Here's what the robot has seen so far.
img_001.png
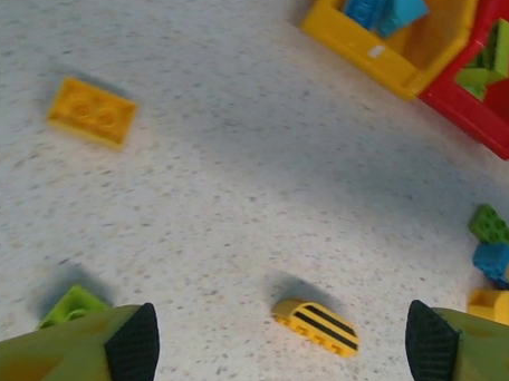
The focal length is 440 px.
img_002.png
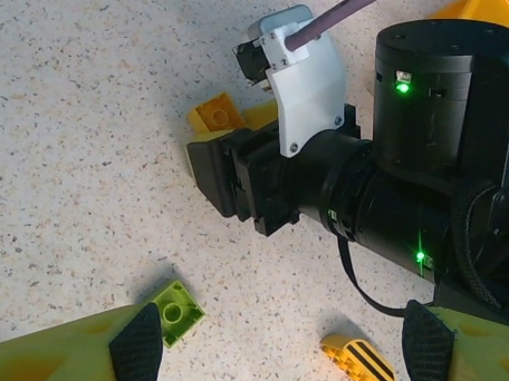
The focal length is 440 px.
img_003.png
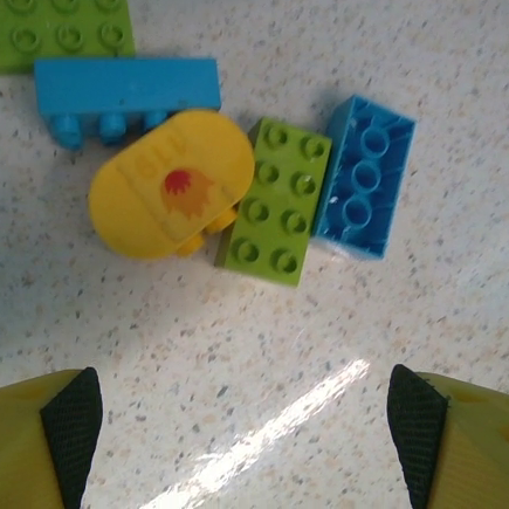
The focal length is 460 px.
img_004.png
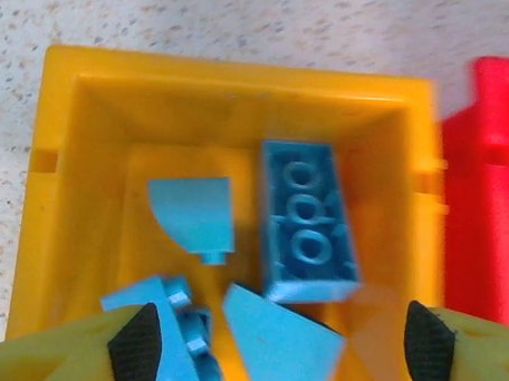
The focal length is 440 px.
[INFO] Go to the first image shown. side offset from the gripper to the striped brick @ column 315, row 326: right: 22 mm
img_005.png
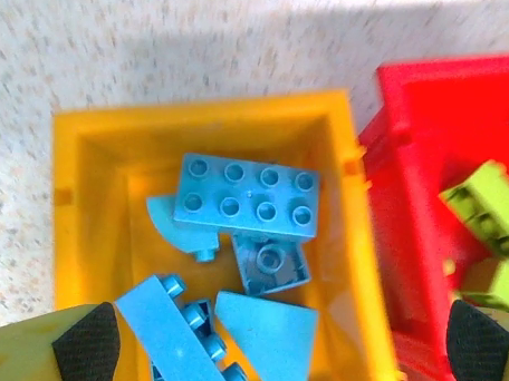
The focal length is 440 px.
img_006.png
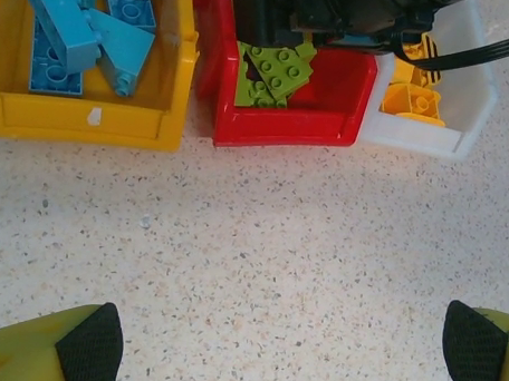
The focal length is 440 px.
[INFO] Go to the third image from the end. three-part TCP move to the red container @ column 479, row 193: right: 64 mm / up: 1 mm / forward: 57 mm
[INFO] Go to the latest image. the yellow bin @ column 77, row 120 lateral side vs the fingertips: left
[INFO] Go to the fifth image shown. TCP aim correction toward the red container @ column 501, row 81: right: 102 mm / up: 17 mm
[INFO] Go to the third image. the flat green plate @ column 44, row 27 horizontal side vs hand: left
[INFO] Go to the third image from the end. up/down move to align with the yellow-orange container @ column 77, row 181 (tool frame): up: 10 mm
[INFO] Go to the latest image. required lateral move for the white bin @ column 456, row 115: right
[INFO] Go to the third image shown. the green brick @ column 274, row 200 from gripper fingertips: 99 mm
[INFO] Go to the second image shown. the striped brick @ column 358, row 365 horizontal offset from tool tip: right: 58 mm
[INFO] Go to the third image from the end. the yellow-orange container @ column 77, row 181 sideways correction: left: 62 mm
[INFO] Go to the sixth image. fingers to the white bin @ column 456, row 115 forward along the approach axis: 323 mm
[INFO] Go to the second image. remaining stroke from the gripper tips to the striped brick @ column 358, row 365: 162 mm
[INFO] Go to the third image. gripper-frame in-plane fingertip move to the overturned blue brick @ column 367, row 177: right: 51 mm / up: 4 mm
